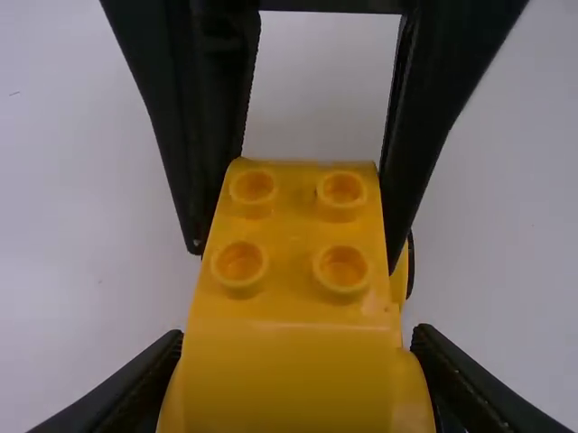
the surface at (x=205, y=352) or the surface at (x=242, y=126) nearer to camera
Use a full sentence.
Between the surface at (x=205, y=352) and the surface at (x=242, y=126), the one closer to the camera is the surface at (x=205, y=352).
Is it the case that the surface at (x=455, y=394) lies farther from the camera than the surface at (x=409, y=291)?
No
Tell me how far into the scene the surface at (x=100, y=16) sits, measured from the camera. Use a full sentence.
Measured from the camera, the surface at (x=100, y=16) is 0.266 meters away.
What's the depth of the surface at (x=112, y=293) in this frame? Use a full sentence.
From the lens, the surface at (x=112, y=293) is about 0.122 meters away.
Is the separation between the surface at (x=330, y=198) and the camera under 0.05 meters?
No
